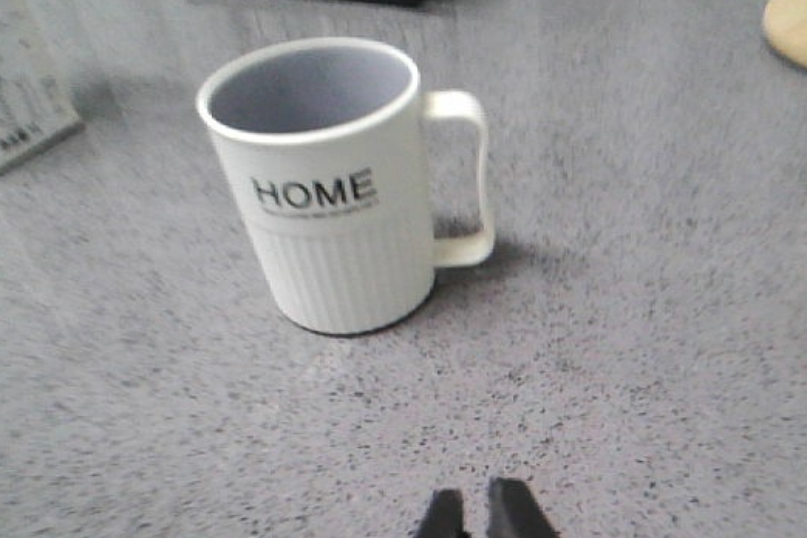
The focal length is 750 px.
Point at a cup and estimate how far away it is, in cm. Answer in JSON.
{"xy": [326, 223], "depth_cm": 27.6}
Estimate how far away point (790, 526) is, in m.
0.244
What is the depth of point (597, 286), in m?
0.337
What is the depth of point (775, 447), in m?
0.267
